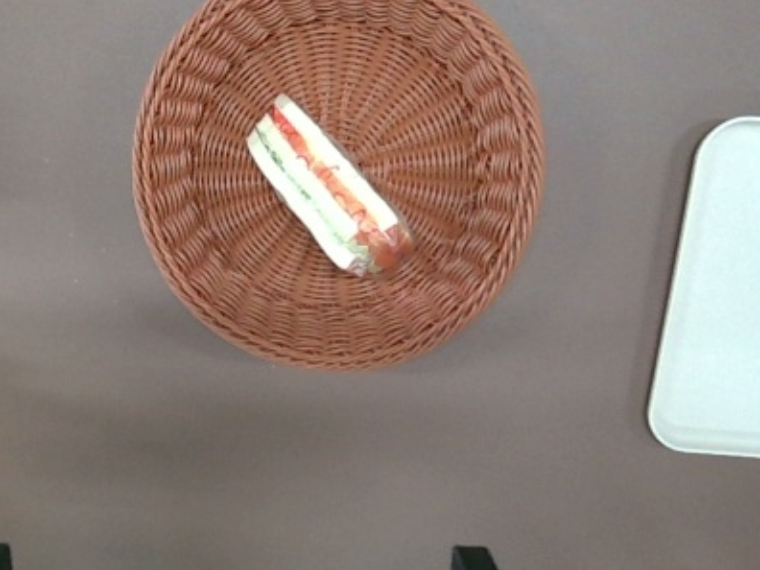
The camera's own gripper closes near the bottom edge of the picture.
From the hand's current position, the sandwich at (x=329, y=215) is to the right.
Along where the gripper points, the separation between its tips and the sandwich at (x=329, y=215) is 34 cm.
